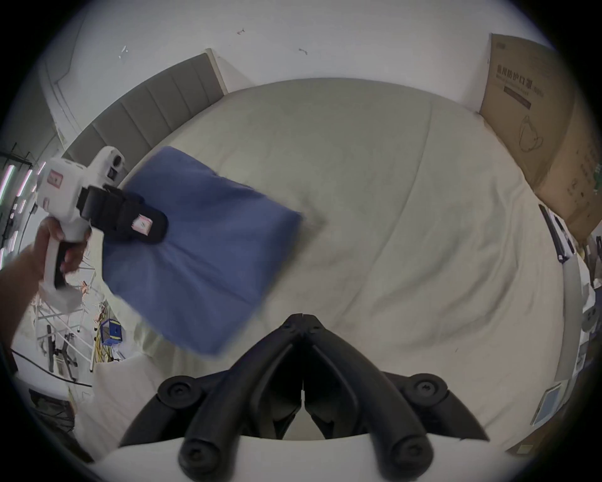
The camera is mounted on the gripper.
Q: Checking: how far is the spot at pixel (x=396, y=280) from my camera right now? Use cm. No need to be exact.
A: 16 cm
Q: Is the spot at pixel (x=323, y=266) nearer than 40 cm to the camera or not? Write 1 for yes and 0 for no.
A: 1
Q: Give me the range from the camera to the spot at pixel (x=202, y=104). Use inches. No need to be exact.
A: 29 in
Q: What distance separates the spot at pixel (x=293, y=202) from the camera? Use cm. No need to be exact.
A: 23 cm
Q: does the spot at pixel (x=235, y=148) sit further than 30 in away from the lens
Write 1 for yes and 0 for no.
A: 0
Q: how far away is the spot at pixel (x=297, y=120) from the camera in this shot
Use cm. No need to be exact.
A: 37 cm
